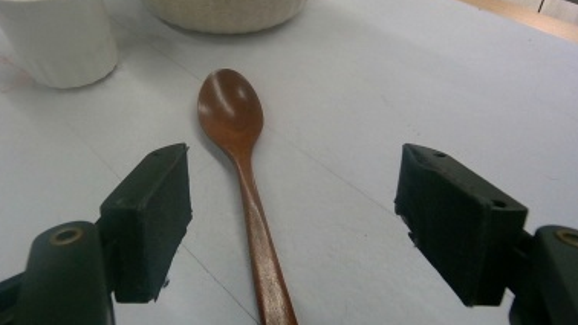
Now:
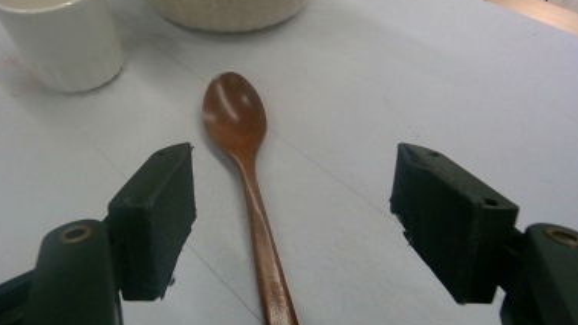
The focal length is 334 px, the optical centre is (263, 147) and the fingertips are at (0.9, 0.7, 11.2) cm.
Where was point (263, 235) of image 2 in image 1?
[259, 231]
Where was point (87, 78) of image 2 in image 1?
[80, 74]
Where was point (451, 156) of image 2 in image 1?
[457, 156]
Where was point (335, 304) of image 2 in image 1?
[337, 304]
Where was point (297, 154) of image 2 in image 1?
[295, 151]
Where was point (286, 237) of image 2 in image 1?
[284, 234]
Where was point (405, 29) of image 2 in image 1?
[403, 34]
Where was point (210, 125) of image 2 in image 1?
[205, 120]
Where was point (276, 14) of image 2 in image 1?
[273, 16]
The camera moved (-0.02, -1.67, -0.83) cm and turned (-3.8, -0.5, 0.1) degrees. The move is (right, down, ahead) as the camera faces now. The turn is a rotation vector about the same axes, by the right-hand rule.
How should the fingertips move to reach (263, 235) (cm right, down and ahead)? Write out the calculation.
Match in image 1: (259, 231)
Lens distortion: small
With the camera's turn undone = (259, 231) rotated by (3.8, 0.5, -0.1) degrees = (262, 208)
Shift in y = 208 - 235 = -27 px
Pixels from centre = 208 - 147 = 61 px
Depth = (focal length * move down - pixels from centre * move ahead) / shift = (334 * (-1.67) - 61 * (-0.83)) / (-27) = (-557.78 - (-50.63)) / (-27) = -507.15 / (-27) = 18.8 cm
Right of the camera = (x - centre x) * depth / focal length = (263 - 263) * 18.8 / 334 = 0.0 cm
Down from the camera = (y - centre y) * depth / focal length = (235 - 147) * 18.8 / 334 = 5.0 cm
From the fingertips = (right, down, depth) - fingertips = (0.0, 5.0, 18.8) - (0.9, 0.7, 11.2) = (-0.9, 4.3, 7.6) cm
If I closed now, would that point be between the fingertips? no
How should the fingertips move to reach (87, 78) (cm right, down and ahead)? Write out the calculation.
Match in image 1: (80, 74)
Lens distortion: small
With the camera's turn undone = (80, 74) rotated by (3.8, 0.5, -0.1) degrees = (81, 51)
Shift in y = 51 - 78 = -27 px
Pixels from centre = 51 - 147 = -96 px
Depth = (focal length * move down - pixels from centre * move ahead) / shift = (334 * (-1.67) - (-96) * (-0.83)) / (-27) = (-557.78 - 79.68) / (-27) = -637.46 / (-27) = 23.6 cm
Right of the camera ~ -12.6 cm
Down from the camera ~ -4.9 cm
From the fingertips = (right, down, depth) - fingertips = (-12.6, -4.9, 23.6) - (0.9, 0.7, 11.2) = (-13.5, -5.6, 12.4) cm
If I closed now, would that point be between the fingertips? no
